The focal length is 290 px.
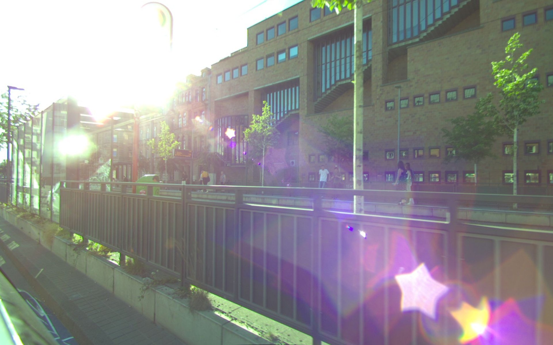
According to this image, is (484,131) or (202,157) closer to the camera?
(484,131)

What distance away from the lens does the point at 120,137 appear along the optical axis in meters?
71.6

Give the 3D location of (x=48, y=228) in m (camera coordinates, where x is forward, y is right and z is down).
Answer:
(5.73, -4.46, 1.11)

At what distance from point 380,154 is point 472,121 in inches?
326

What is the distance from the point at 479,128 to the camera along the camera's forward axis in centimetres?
1889

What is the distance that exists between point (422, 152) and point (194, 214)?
85.0 feet

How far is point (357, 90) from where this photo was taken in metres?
2.81

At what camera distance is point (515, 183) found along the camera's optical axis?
10.7 meters

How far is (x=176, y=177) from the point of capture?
1950 inches

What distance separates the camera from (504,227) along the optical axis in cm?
770

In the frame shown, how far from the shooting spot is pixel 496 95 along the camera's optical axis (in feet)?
68.6

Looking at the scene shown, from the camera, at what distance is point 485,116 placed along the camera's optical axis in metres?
18.7

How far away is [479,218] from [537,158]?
1546 centimetres

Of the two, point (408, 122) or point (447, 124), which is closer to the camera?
point (447, 124)

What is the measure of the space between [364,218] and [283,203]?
516cm

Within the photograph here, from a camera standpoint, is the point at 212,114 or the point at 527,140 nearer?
the point at 527,140

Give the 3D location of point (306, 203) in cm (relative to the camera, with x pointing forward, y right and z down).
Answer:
(1344, 158, 146)

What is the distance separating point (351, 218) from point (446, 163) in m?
15.7

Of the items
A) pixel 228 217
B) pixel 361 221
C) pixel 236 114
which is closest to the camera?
pixel 361 221

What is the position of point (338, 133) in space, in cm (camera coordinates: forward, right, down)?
(2507, 577, -325)

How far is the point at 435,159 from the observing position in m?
23.4

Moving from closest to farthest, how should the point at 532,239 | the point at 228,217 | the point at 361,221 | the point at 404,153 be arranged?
the point at 532,239 < the point at 361,221 < the point at 228,217 < the point at 404,153

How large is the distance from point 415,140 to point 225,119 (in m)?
24.2
